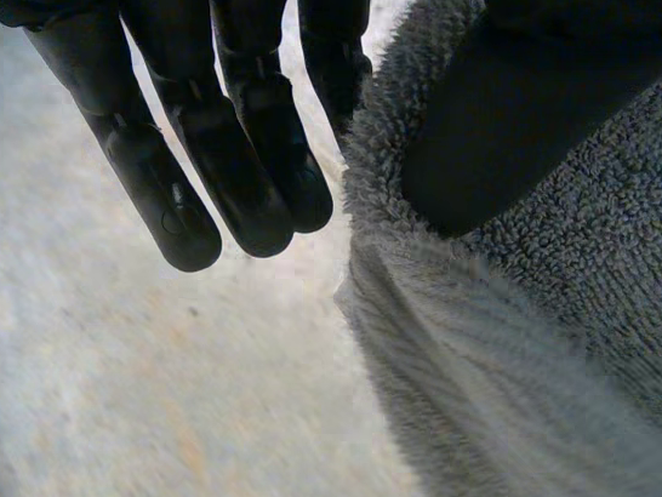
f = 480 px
[INFO] the surface at (30, 73) vs the surface at (129, 373) closest: The surface at (129, 373).
[INFO] Euclidean distance the surface at (329, 340) to the surface at (129, 303): 26.8 cm.
[INFO] nearer of the surface at (152, 453) and the surface at (129, 303): The surface at (152, 453).
[INFO] the surface at (129, 373) ↔ the surface at (180, 343) distance: 7.0 cm.
[INFO] 3D dist the surface at (30, 73) to the surface at (167, 409): 69.1 cm.
